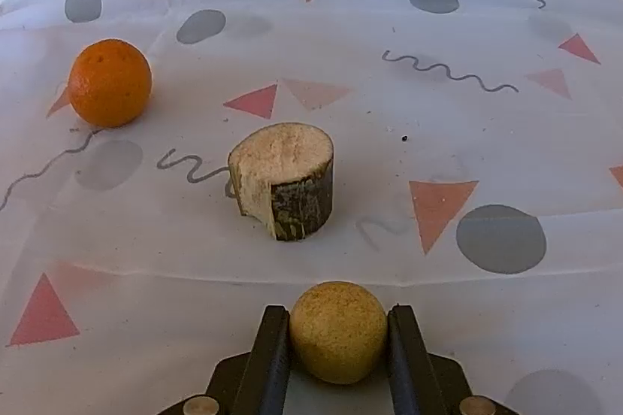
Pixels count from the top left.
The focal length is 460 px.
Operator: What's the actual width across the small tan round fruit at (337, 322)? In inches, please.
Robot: ~0.9 in
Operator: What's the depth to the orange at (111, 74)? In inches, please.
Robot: ~6.8 in
